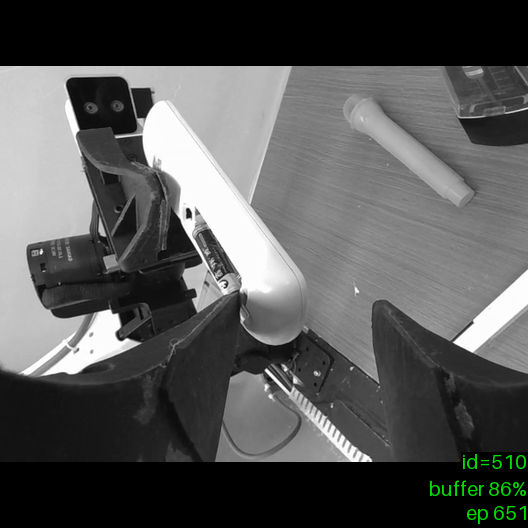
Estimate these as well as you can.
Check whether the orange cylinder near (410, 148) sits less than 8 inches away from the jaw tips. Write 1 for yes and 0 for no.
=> 0
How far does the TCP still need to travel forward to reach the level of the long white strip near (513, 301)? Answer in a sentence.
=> The long white strip near (513, 301) is 4.7 inches ahead.
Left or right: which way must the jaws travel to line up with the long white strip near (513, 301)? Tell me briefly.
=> Right for the long white strip near (513, 301).
